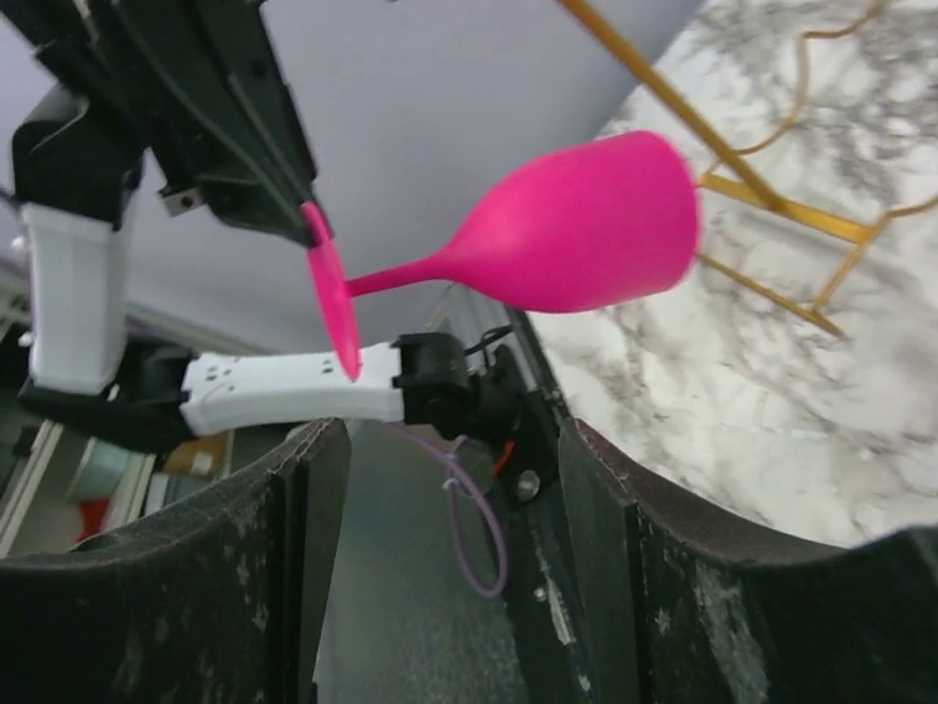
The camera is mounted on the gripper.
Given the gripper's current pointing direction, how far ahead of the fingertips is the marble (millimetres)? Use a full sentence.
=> The fingertips would come level with the marble after a forward move of 124 mm.
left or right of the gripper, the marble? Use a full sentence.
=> To bring the tool in line with the marble, nudge it right.
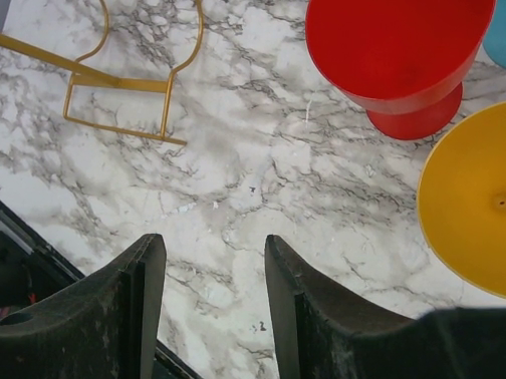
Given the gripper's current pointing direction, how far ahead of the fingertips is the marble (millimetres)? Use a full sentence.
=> The fingertips would come level with the marble after a forward move of 192 mm.
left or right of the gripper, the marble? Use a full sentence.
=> To bring the tool in line with the marble, nudge it right.
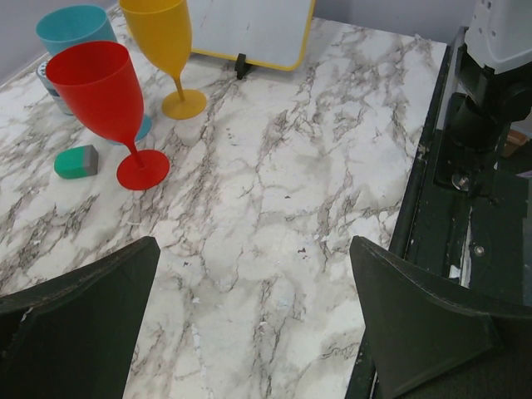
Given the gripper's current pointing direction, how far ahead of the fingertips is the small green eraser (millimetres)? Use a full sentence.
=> The fingertips would come level with the small green eraser after a forward move of 251 mm.
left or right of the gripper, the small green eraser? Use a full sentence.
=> To bring the tool in line with the small green eraser, nudge it left.
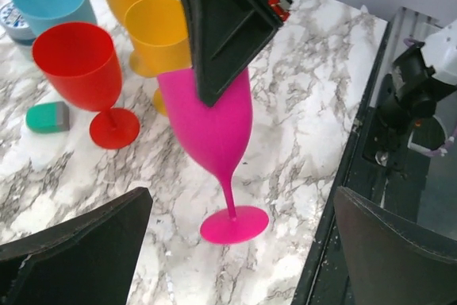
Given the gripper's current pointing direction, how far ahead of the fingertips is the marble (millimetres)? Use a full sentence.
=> The fingertips would come level with the marble after a forward move of 43 mm.
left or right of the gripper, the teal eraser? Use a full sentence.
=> To bring the tool in line with the teal eraser, nudge it left.
